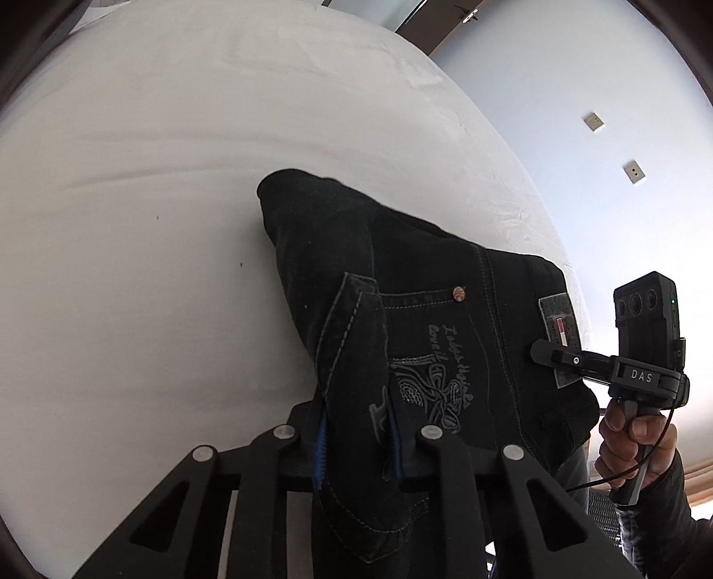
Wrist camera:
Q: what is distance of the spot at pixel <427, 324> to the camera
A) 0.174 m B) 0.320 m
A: A) 0.174 m
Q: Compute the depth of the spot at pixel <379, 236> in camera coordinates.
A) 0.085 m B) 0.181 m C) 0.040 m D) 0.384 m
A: B) 0.181 m
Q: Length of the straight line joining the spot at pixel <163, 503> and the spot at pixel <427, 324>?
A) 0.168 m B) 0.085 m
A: A) 0.168 m
